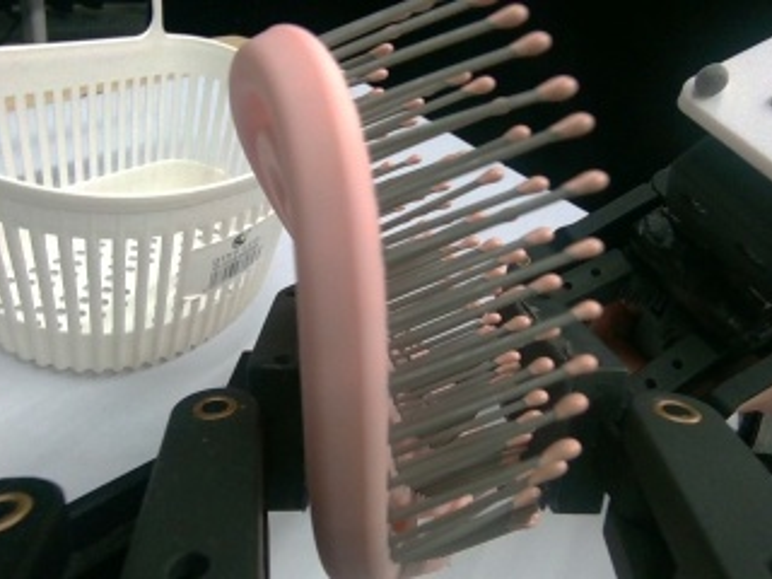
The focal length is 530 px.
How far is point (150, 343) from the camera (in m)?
0.225
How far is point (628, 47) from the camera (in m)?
0.857
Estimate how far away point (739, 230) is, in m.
0.138
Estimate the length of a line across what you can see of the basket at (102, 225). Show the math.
Physical size ≈ 13.9 cm
Edges: (45, 46), (132, 368)
Size in the image = √((132 - 45)² + (368 - 46)²) = 334 px
